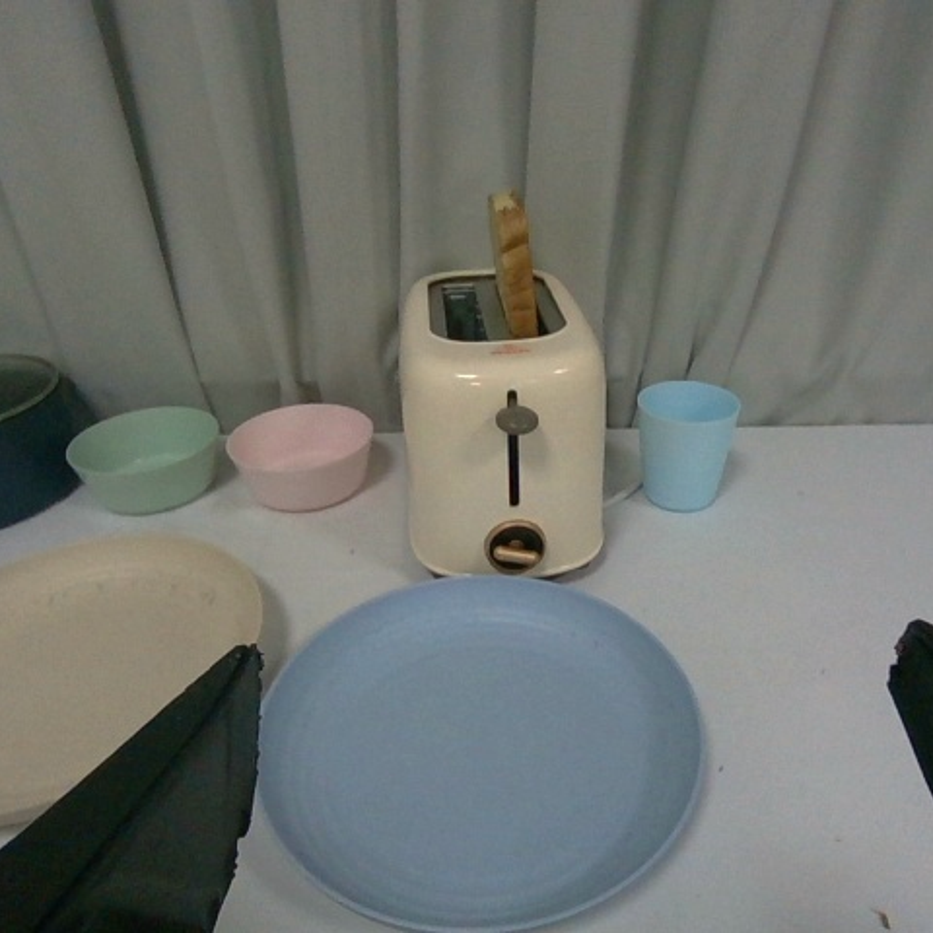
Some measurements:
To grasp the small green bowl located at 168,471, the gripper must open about 106 mm.
